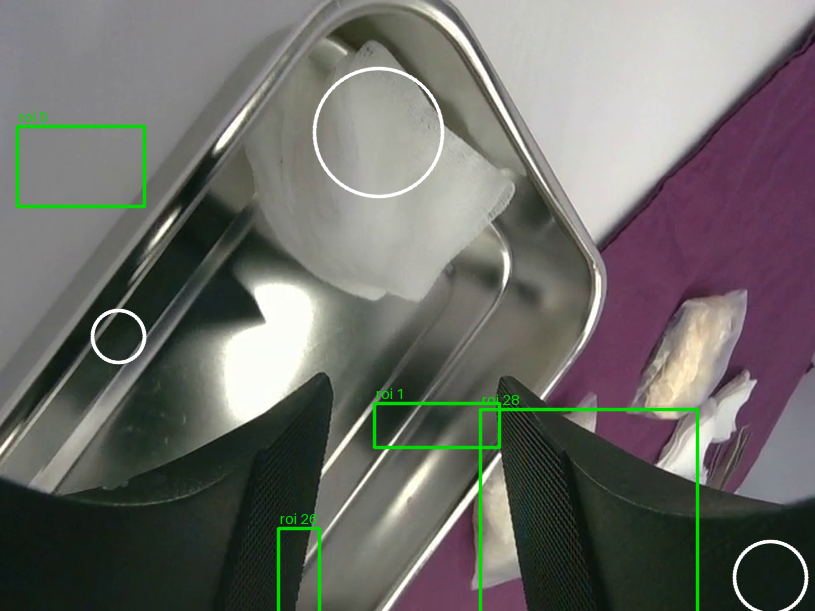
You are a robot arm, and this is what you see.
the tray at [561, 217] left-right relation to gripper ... Right
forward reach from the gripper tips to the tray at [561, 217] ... 2 inches
